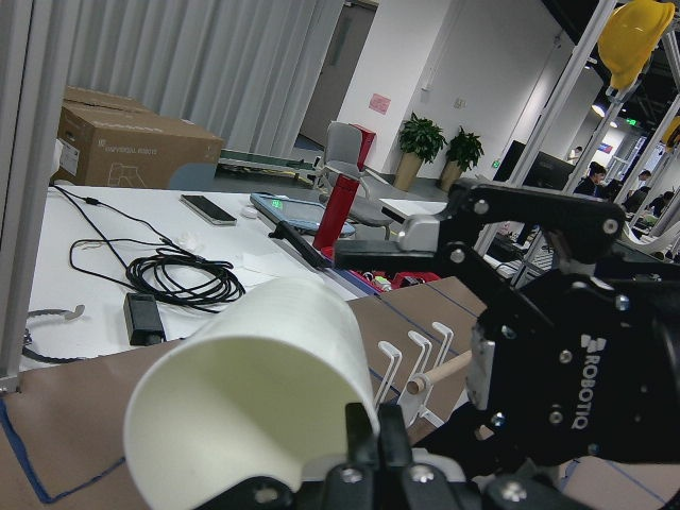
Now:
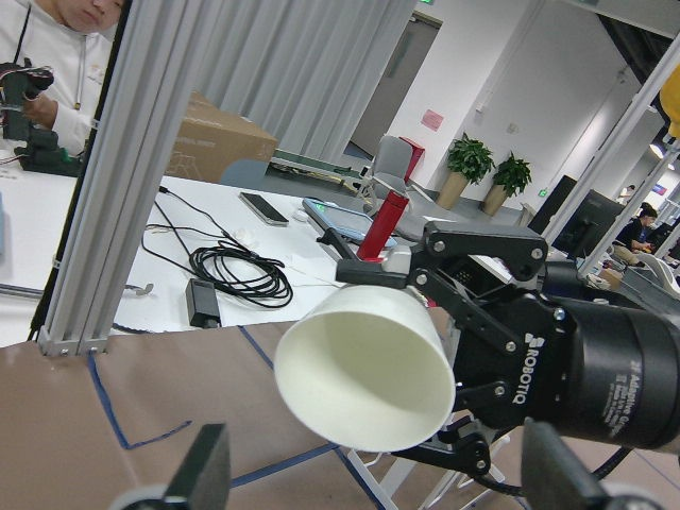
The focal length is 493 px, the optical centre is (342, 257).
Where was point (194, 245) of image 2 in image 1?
[131, 257]
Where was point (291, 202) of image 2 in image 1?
[239, 199]
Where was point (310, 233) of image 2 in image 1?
[261, 229]
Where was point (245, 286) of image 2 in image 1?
[192, 293]
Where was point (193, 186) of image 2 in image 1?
[128, 194]
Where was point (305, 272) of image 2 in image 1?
[258, 270]
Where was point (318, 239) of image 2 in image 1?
[270, 234]
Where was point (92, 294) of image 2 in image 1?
out of view
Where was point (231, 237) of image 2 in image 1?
[172, 243]
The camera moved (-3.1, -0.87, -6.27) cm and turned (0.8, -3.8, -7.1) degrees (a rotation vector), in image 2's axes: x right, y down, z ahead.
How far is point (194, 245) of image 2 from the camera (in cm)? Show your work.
In image 1: (131, 257)
Lens distortion: small
Without the rotation = (131, 257) rotated by (-0.8, 3.8, 7.1) degrees = (170, 240)
Disparity in x = 170 - 194 = -24 px
Pixels from centre = 170 - 342 = -172 px
Depth = (focal length · move right - pixels from centre · move ahead) / disparity = (493 · (-3.1) - (-172) · (-6.27)) / (-24) = (-1528.3 - 1078.44) / (-24) = -2606.74 / (-24) = 108.6 cm
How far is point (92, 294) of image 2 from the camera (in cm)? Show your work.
In image 1: out of view, so can't triangulate
Depth ≈ 52.4 cm
